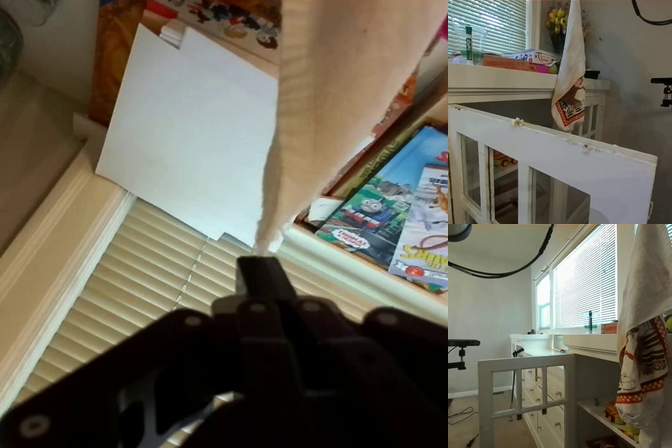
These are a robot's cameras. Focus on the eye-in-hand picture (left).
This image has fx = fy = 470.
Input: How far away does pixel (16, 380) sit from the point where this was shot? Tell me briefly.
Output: In camera coordinates, pixel (16, 380) has a depth of 532 mm.
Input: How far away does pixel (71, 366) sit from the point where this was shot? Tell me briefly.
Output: In camera coordinates, pixel (71, 366) has a depth of 577 mm.
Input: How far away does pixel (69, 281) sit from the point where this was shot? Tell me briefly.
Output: In camera coordinates, pixel (69, 281) has a depth of 604 mm.
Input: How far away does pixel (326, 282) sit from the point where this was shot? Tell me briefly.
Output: In camera coordinates, pixel (326, 282) has a depth of 750 mm.
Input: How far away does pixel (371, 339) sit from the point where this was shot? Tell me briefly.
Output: In camera coordinates, pixel (371, 339) has a depth of 109 mm.
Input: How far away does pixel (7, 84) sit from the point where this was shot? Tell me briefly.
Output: In camera coordinates, pixel (7, 84) has a depth of 733 mm.
